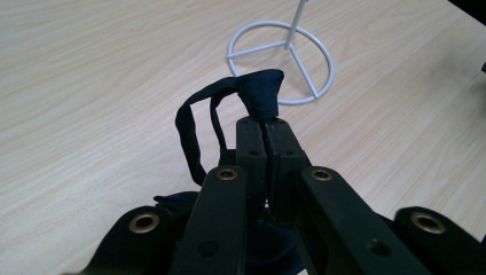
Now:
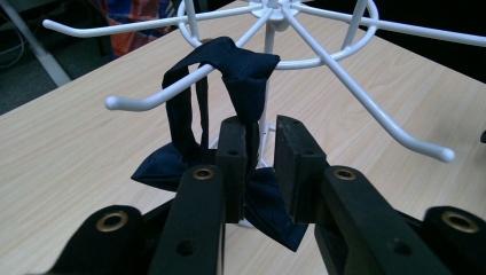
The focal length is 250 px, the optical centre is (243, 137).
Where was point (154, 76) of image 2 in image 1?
out of view
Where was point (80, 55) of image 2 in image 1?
out of view
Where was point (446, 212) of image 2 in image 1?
on the gripper
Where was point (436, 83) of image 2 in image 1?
[452, 23]
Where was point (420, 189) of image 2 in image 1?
[421, 101]
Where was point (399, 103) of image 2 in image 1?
[416, 33]
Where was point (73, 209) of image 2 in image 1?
[105, 59]
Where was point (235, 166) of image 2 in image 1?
on the gripper
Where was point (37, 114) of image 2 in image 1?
out of view
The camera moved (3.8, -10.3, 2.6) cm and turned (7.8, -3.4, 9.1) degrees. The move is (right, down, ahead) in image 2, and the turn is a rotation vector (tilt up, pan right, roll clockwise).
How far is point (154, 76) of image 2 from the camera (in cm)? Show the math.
Same point in image 1: out of view, so can't triangulate
Depth by eye ≈ 39.5 cm
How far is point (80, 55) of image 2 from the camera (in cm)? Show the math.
Same point in image 1: out of view, so can't triangulate
Depth by eye ≈ 136.6 cm
